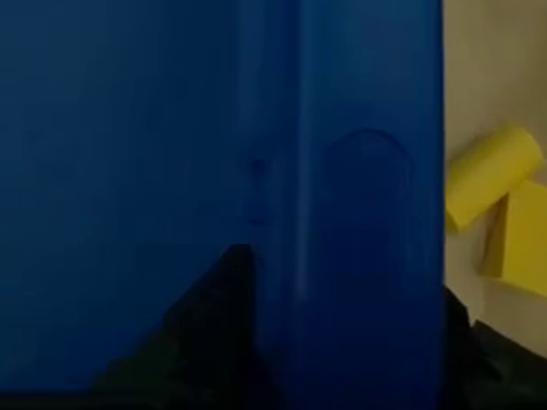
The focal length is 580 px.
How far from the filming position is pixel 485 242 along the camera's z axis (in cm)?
31.1

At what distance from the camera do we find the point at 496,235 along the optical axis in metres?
0.304

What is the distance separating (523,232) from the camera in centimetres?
30.1

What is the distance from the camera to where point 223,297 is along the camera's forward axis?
0.266 ft

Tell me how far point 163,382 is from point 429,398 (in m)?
0.031

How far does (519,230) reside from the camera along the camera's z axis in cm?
30.0

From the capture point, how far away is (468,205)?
0.291m

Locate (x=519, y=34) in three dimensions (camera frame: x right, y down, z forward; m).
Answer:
(0.141, -0.099, 0.329)

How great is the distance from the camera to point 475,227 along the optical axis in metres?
0.319

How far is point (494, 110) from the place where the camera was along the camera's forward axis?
1.068 ft

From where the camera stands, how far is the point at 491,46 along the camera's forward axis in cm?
32.7

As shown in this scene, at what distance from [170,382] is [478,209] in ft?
0.849

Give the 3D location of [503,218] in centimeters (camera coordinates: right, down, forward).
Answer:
(11.8, 0.7, 30.1)

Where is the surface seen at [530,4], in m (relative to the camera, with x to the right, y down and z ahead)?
(0.149, -0.117, 0.330)
